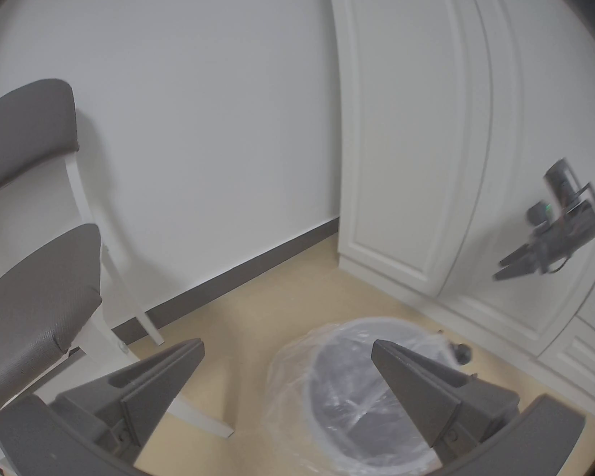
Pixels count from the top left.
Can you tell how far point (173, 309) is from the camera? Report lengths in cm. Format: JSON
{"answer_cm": 54}
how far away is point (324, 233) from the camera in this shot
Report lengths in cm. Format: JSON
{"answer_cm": 99}
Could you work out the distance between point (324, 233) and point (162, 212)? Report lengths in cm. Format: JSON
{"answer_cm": 75}
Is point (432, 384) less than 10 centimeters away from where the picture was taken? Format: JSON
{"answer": true}
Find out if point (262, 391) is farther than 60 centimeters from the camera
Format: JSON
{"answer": false}
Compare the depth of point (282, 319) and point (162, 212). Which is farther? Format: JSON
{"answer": "point (282, 319)"}
